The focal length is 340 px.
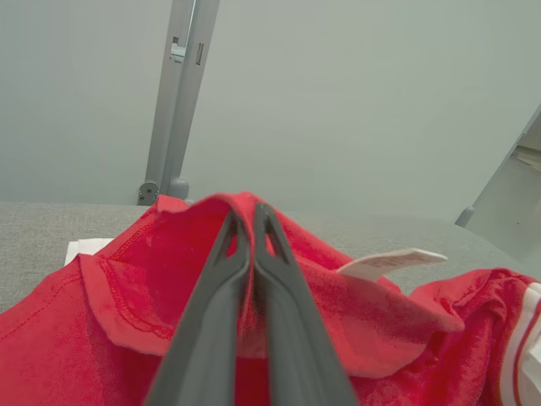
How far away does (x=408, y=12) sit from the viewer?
0.62 m

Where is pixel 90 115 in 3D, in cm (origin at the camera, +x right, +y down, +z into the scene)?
(-27.1, -13.2, 48.3)

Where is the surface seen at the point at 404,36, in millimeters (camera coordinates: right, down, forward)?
(251, -312, 642)

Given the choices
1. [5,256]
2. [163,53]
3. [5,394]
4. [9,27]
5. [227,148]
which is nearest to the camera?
[5,394]

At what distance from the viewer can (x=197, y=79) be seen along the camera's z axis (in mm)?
530

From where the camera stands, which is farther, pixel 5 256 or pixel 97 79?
pixel 97 79

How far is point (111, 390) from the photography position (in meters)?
0.16

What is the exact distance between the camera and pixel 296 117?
2.106ft

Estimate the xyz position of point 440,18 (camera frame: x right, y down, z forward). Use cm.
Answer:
(32.3, -35.1, 65.2)

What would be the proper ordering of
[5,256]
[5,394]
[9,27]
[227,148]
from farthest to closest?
[227,148] → [9,27] → [5,256] → [5,394]

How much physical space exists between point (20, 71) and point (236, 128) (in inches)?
13.21

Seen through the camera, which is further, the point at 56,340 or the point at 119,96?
the point at 119,96

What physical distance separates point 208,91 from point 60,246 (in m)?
0.39

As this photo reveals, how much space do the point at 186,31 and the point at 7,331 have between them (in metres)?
0.45

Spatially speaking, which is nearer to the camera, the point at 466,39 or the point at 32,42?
the point at 32,42

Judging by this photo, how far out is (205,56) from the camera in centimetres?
52.0

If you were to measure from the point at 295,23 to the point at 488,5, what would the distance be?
42.0 centimetres

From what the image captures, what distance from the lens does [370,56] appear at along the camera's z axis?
2.089 feet

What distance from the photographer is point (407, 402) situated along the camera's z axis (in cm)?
21.8

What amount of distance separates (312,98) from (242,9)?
0.20 m

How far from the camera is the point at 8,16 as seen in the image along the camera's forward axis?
0.37 meters

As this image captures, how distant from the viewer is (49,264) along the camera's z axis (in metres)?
0.22

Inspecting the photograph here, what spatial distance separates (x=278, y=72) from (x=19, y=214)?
1.511 ft
